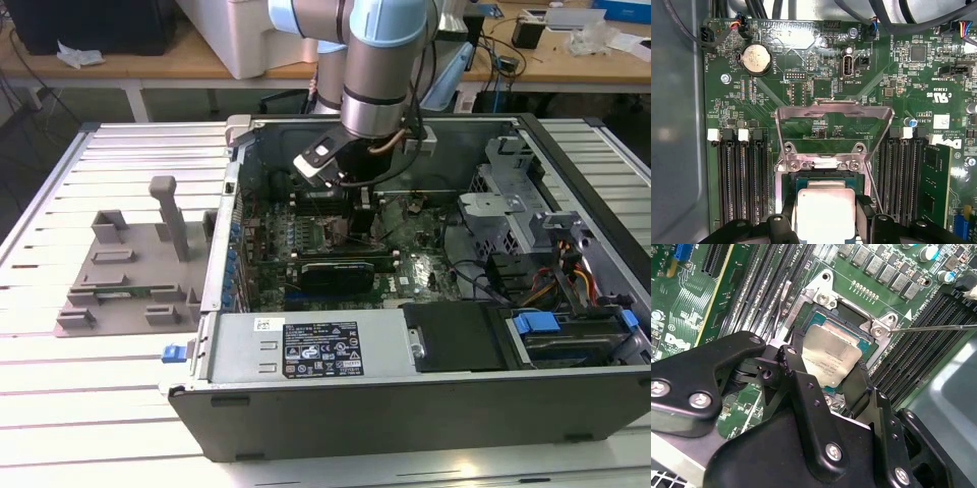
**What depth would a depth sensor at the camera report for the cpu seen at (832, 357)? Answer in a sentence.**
From the lens, the cpu seen at (832, 357) is about 15 centimeters away.

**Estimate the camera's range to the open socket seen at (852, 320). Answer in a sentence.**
The open socket seen at (852, 320) lies at roughly 15 centimeters from the camera.

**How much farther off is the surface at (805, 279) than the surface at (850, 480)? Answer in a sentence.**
The additional distance from the camera to the surface at (805, 279), beyond the surface at (850, 480), is 7 centimeters.

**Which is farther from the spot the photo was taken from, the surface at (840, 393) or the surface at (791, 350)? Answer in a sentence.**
Seen from the camera, of the surface at (840, 393) and the surface at (791, 350) the further one is the surface at (840, 393).

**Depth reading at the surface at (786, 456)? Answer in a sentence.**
As far as I can tell, the surface at (786, 456) is 6 centimeters from the camera.

